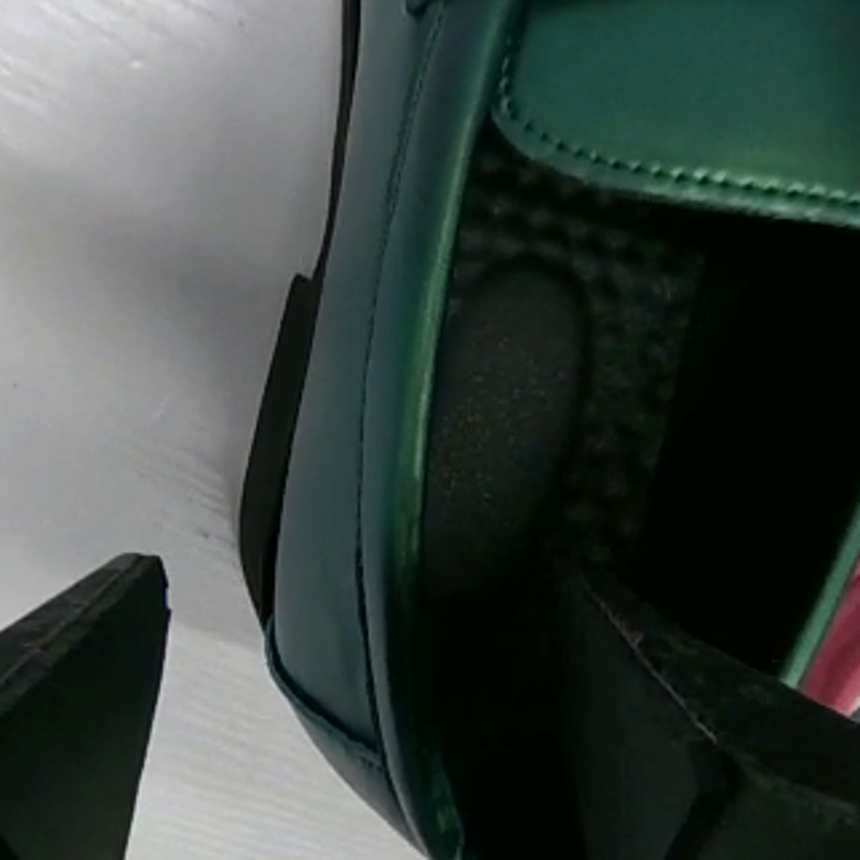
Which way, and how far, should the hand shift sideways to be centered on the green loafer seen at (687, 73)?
right 42 millimeters
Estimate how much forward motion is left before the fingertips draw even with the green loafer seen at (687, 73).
36 millimeters
